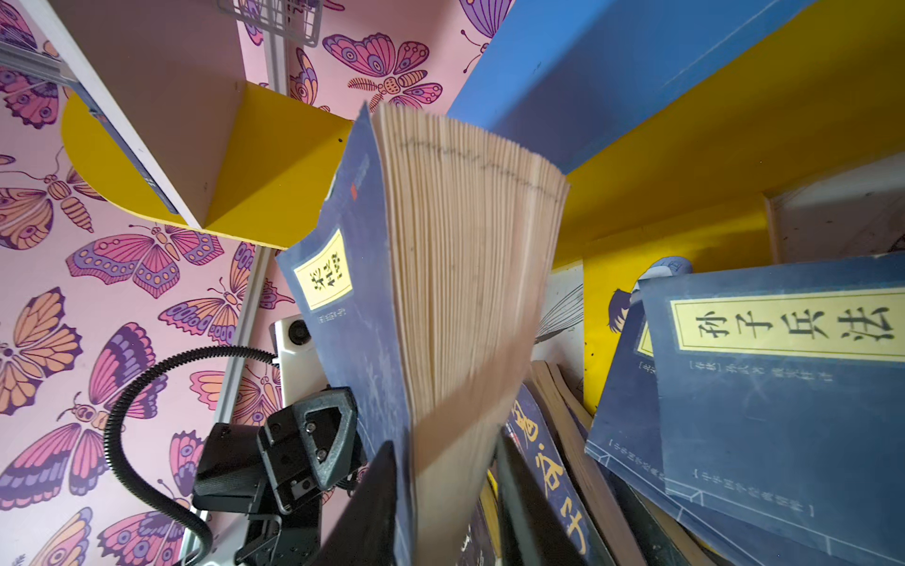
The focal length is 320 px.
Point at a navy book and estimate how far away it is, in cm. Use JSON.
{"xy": [780, 343], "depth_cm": 16.4}
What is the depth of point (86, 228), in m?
0.636
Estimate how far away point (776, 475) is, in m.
0.164
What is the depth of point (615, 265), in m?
0.294
